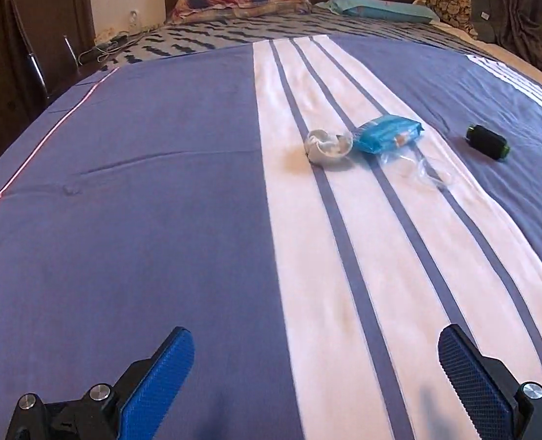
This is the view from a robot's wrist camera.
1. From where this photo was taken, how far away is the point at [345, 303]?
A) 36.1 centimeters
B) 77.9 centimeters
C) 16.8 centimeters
C)
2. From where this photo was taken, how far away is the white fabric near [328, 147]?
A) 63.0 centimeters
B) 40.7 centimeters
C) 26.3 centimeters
C)
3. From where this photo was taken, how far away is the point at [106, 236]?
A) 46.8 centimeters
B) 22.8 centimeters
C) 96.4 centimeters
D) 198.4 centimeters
B)
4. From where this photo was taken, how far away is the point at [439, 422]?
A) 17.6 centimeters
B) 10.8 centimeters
B)
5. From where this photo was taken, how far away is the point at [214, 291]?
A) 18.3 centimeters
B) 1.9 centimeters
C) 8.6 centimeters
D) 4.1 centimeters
A)
